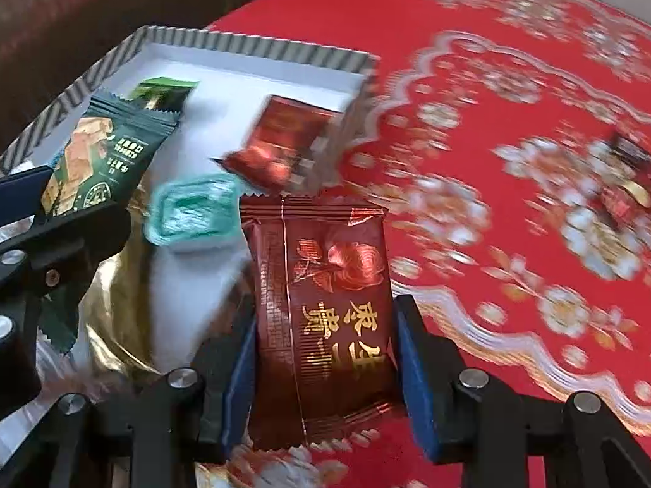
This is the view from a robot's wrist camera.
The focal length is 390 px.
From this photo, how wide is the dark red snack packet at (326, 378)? The dark red snack packet at (326, 378): about 38 mm.
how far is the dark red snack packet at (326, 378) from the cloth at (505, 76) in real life They're about 288 mm apart.
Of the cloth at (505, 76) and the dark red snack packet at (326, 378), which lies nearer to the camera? The dark red snack packet is in front.
